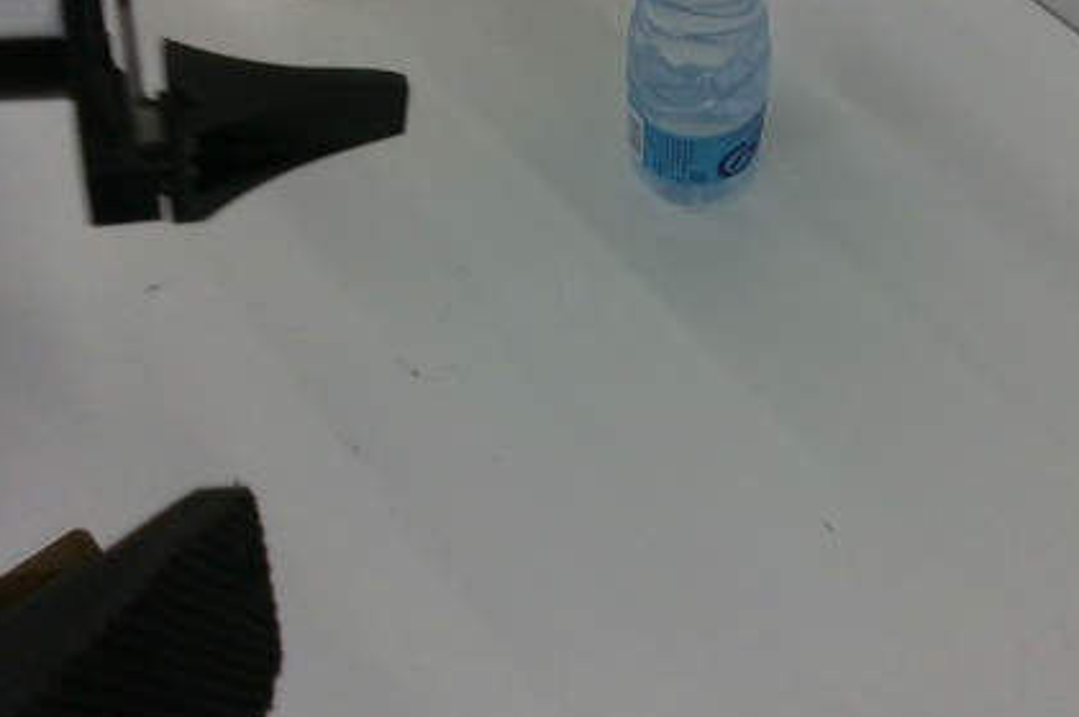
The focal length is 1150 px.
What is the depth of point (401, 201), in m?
0.569
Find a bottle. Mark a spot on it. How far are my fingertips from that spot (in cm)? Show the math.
Where the fingertips would meet: at (709, 589), depth ≈ 11.9 cm
Bottle: at (698, 32), depth ≈ 48.5 cm
Ahead = object depth - fingertip depth = 48.5 - 11.9 = 36.6 cm
Right of the fingertips ≈ 1.8 cm
Down from the fingertips ≈ -13.5 cm
Distance = sqrt(ahead^2 + right^2 + down^2) = sqrt(36.6^2 + 1.8^2 + (-13.5)^2) = 39.1 cm
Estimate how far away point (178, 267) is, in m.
0.546
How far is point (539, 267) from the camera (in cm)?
55.2
